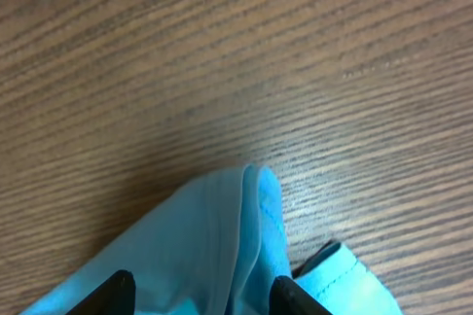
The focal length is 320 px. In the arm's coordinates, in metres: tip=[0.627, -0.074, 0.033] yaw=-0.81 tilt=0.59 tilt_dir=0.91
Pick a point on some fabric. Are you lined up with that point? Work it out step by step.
Fabric: pixel (201, 249)
Spot straight below the gripper: (207, 274)
Offset right in the picture ≈ -0.002 m
Offset up in the picture ≈ 0.009 m
Picture right, in the arm's axes = (cos(yaw), sin(yaw)) = (cos(-0.81), sin(-0.81)) = (0.689, -0.724)
Picture up, in the arm's axes = (-sin(yaw), cos(yaw)) = (0.724, 0.689)
Move = offset right × picture right + offset up × picture up = -0.002 × (0.689, -0.724) + 0.009 × (0.724, 0.689) = (0.005, 0.008) m
Target = tip + move = (0.627, -0.074) + (0.005, 0.008) = (0.632, -0.066) m
Length of the move = √(0.005² + 0.008²) = 0.009 m
Lined up (within 0.02 m)? 0.009 < 0.02, so yes
